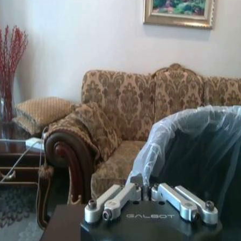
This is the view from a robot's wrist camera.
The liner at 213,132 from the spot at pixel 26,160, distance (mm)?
1419 millimetres.
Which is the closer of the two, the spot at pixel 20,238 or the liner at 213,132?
The liner at 213,132.
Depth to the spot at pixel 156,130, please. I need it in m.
0.234 metres.
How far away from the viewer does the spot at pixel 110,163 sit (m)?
1.341 metres.
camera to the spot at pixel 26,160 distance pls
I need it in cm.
137.1 centimetres.
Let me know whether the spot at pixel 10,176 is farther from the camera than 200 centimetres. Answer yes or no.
No.
